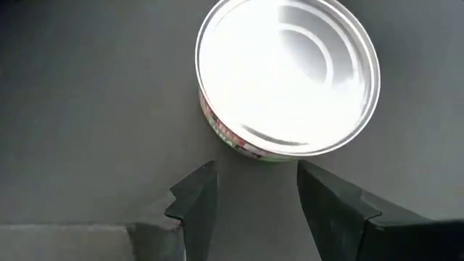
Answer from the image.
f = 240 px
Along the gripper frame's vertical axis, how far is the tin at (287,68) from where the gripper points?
46 millimeters up relative to the gripper axis.
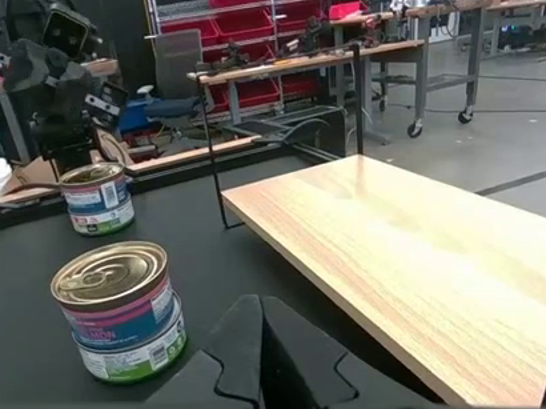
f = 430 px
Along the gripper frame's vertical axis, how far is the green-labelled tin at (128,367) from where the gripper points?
138 millimeters down relative to the gripper axis.
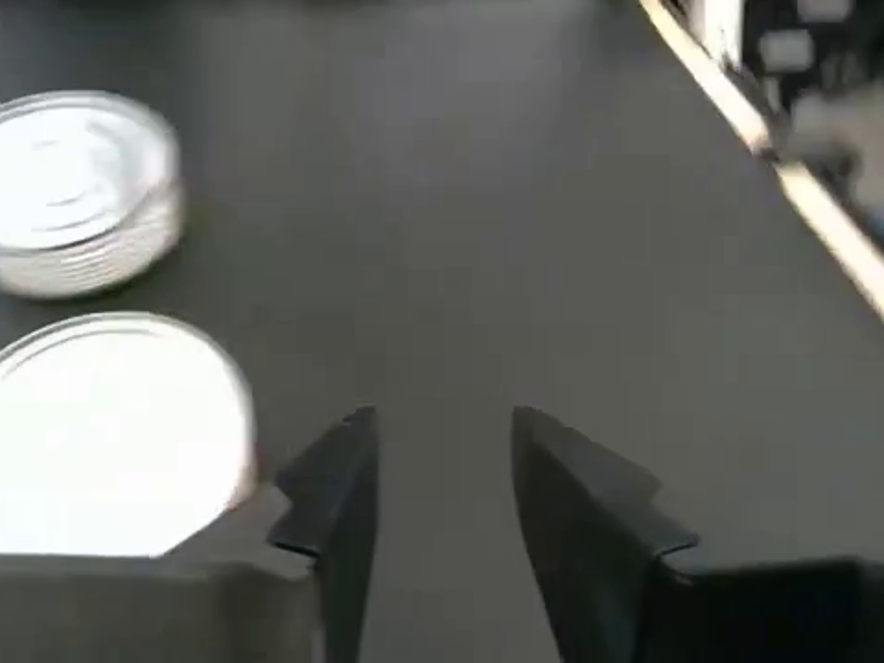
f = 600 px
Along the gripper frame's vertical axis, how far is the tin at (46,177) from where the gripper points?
35 millimeters up relative to the gripper axis.
